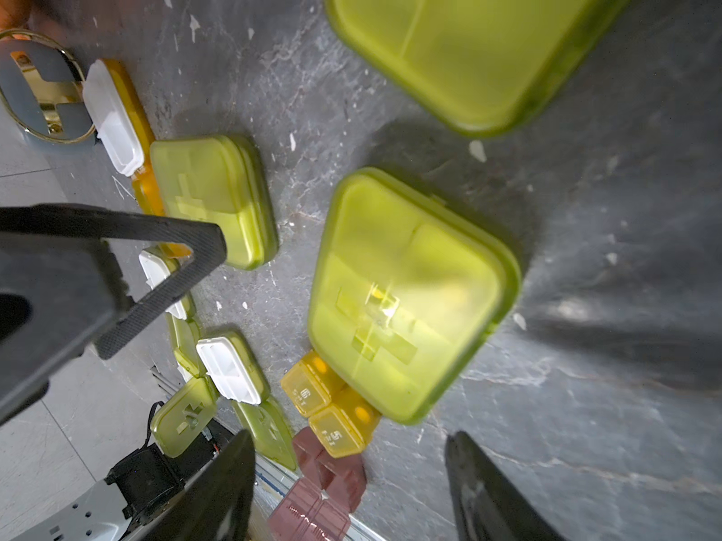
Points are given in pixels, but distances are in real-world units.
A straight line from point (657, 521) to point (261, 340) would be 9.4 inches long.
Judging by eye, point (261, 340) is 10.0 inches from the camera.
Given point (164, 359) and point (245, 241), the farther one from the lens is point (164, 359).
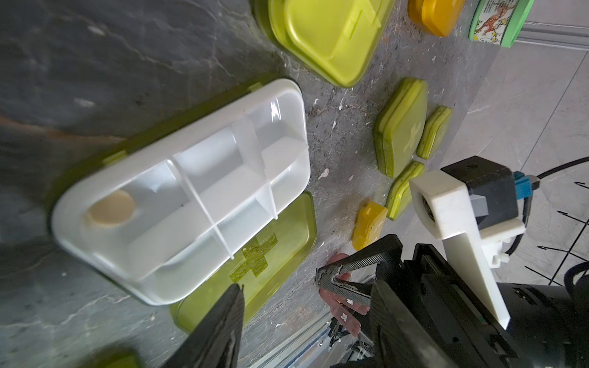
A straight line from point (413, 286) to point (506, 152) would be 26.4 inches long.
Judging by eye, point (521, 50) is 23.4 inches from the camera.
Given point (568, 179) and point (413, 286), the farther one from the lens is point (568, 179).
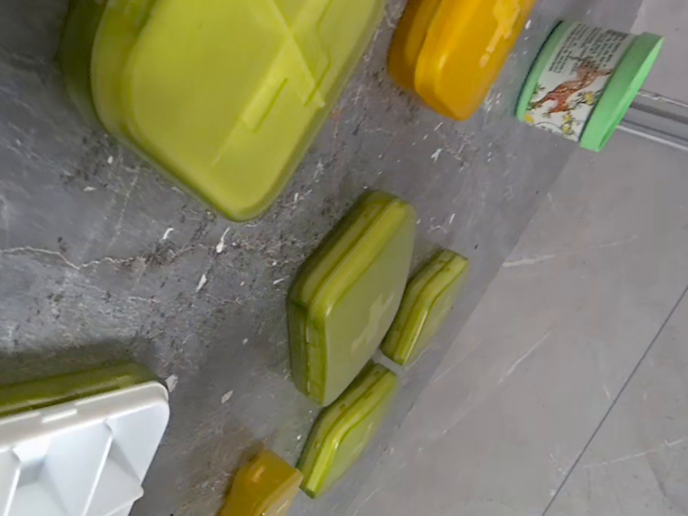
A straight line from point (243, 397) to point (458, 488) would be 24.0 inches long.
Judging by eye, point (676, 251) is 32.7 inches from the camera.
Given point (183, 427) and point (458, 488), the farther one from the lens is point (458, 488).
